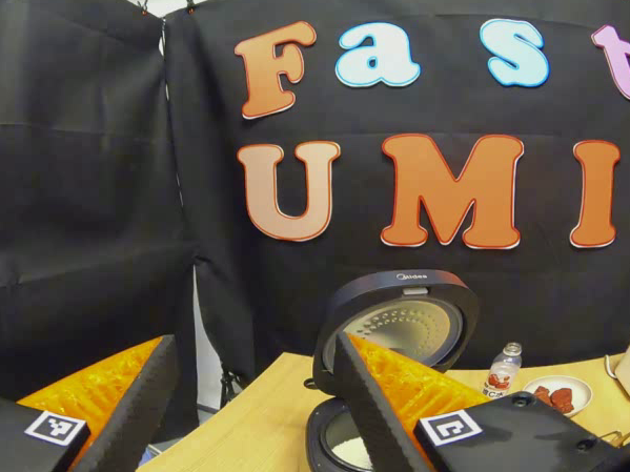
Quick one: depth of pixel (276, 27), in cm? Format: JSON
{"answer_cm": 85.5}
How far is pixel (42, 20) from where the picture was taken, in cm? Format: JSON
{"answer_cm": 47.7}
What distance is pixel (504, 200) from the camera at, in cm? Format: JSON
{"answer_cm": 75.4}
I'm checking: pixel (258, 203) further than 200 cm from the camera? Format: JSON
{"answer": false}
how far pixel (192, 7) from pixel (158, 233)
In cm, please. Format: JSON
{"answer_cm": 96.2}
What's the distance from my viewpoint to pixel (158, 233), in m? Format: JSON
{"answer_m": 0.959}
